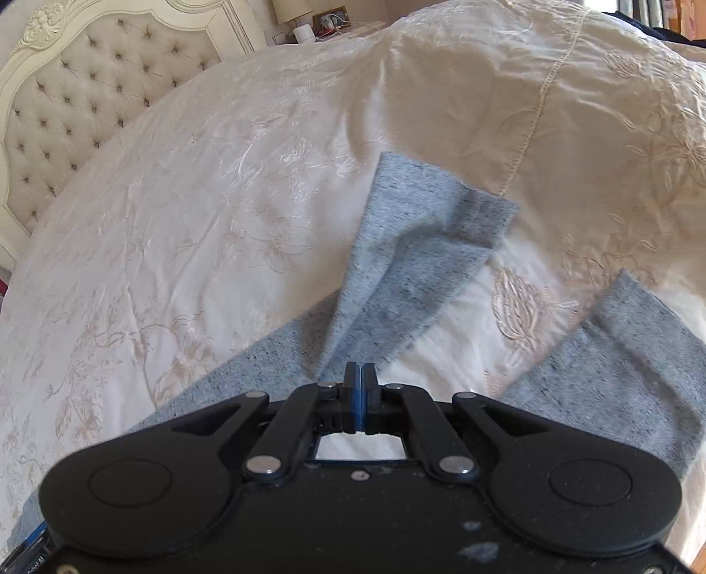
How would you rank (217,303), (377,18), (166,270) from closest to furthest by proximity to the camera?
(217,303) < (166,270) < (377,18)

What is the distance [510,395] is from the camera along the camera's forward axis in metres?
0.183

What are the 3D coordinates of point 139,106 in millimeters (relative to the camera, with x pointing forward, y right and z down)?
(1130, -1067, -885)

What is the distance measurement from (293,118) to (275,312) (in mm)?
397

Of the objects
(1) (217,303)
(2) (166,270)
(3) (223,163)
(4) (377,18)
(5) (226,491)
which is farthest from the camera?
(4) (377,18)

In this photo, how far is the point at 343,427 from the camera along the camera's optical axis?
3.77 inches

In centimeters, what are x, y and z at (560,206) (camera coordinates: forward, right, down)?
(24.1, 17.1, -7.2)

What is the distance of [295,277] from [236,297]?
6.6 cm

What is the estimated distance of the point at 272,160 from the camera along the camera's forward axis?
1.477ft

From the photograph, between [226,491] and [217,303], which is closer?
[226,491]

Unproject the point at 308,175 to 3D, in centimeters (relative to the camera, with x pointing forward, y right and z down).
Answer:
(39.4, -6.7, -14.5)

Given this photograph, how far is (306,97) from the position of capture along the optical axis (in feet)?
1.836

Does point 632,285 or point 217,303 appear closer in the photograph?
point 632,285

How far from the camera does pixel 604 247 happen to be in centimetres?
20.9

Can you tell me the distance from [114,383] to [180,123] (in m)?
0.970

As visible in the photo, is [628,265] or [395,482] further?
[628,265]

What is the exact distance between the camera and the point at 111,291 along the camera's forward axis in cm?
40.3

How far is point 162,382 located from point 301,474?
0.295m

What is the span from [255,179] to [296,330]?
27.4 centimetres

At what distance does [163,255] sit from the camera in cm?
40.0

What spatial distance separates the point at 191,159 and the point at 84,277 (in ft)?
1.144

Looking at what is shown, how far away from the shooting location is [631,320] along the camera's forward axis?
0.167 metres

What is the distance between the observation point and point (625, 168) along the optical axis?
19.1 centimetres
